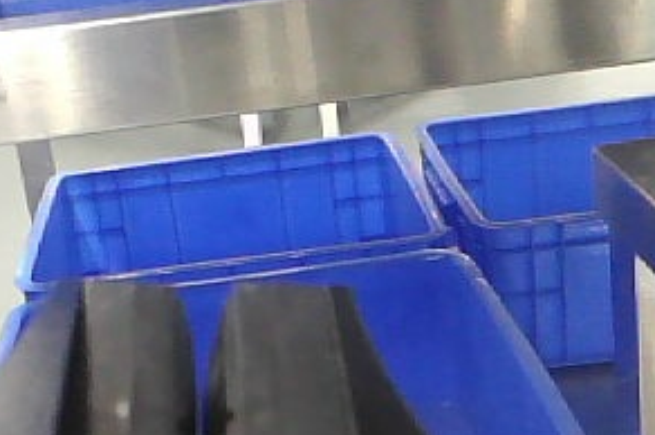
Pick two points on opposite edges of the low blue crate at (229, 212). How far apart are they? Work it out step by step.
Actual size ≈ 44.6 cm
Opposite edges: (31, 237), (423, 188)
Size in the image = √((423 - 31)² + (237 - 188)²) = 395 px
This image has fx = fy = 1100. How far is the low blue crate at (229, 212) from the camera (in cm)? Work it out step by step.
Depth = focal length × actual size / size in the image = 1100 × 44.6 / 395 = 124.2 cm
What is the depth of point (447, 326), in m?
1.049
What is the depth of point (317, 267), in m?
1.040
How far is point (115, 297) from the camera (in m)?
0.115
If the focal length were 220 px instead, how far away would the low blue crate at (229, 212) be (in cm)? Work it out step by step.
Depth = focal length × actual size / size in the image = 220 × 44.6 / 395 = 24.8 cm
